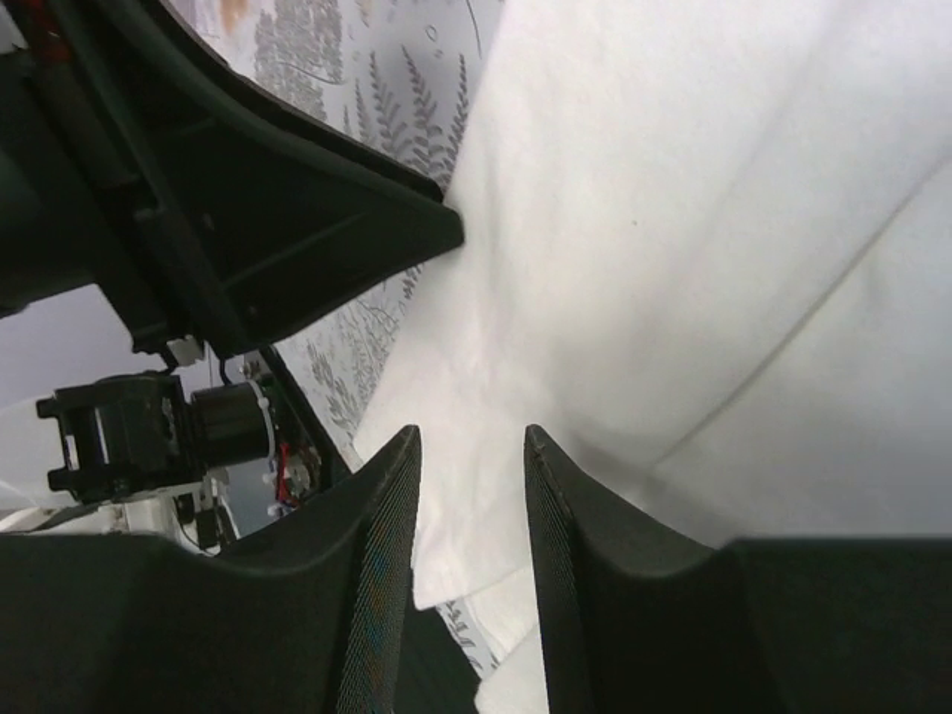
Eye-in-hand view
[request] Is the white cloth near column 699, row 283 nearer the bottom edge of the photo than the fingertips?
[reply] No.
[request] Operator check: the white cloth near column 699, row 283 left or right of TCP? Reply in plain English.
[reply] That's right.
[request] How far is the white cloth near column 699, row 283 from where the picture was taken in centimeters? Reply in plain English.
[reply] 13.2 cm, roughly.
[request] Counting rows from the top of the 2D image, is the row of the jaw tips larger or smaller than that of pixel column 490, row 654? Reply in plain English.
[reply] The row number is smaller for the jaw tips.
